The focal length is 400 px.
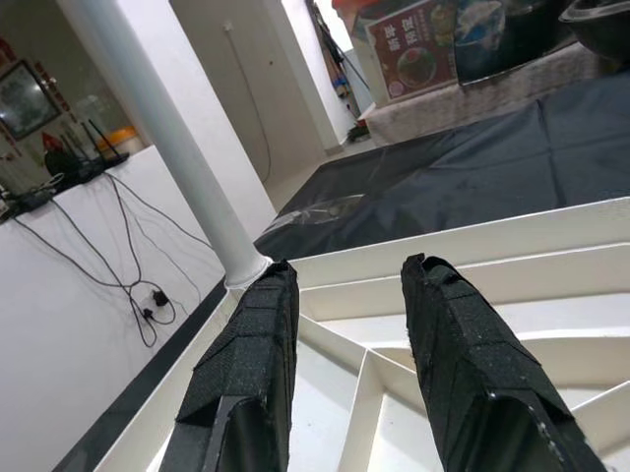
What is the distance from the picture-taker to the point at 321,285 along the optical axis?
1.150 feet

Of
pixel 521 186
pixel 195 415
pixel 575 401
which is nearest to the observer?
pixel 195 415

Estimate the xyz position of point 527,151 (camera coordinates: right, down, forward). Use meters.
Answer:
(0.251, -0.095, 0.465)

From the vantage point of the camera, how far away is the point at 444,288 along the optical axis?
81mm

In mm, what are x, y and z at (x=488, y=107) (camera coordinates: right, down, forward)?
(408, -293, 925)

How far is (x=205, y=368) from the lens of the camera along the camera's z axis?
0.067m

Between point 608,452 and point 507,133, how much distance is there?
0.467 m

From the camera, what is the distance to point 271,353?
68 millimetres

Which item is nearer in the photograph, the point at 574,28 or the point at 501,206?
the point at 501,206

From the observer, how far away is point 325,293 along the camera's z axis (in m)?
0.326

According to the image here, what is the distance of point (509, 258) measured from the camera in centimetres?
26.9

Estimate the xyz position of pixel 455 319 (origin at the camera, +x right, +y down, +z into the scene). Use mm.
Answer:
(26, 16, 73)

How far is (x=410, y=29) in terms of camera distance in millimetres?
950

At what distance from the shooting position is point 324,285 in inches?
13.73

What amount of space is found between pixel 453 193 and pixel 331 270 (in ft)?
0.654

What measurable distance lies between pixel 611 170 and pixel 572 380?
261 millimetres

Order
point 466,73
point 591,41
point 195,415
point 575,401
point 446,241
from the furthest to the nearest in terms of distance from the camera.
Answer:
point 466,73, point 591,41, point 446,241, point 575,401, point 195,415

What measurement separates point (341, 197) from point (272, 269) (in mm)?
508

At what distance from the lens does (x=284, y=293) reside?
8.4 cm

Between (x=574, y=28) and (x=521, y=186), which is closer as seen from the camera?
(x=521, y=186)

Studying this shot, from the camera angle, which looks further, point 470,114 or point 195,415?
point 470,114

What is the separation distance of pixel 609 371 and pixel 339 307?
0.184 metres

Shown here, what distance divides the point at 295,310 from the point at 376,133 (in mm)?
1021
